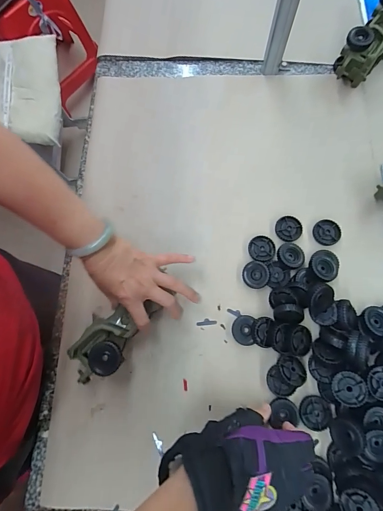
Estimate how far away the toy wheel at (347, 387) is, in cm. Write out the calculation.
Opposite edges: (331, 389), (367, 389)
Actual span ≈ 5.1 cm
Apparent span = 367 - 331 = 36 px
Focal length ≈ 300 px
Distance from the camera = focal length × actual span / apparent span = 300 × 5.1 / 36 = 42.5 cm
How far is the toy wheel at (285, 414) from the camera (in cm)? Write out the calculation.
Opposite edges: (279, 397), (279, 428)
Actual span ≈ 4.5 cm
Apparent span = 428 - 397 = 31 px
Distance from the camera = focal length × actual span / apparent span = 300 × 4.5 / 31 = 43.5 cm
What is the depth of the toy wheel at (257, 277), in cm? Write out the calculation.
Opposite edges: (255, 261), (255, 289)
Actual span ≈ 4.7 cm
Apparent span = 289 - 261 = 28 px
Distance from the camera = focal length × actual span / apparent span = 300 × 4.7 / 28 = 50.4 cm
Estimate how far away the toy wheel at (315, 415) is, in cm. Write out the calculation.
Opposite edges: (315, 395), (315, 431)
Actual span ≈ 5.3 cm
Apparent span = 431 - 395 = 36 px
Distance from the camera = focal length × actual span / apparent span = 300 × 5.3 / 36 = 44.2 cm
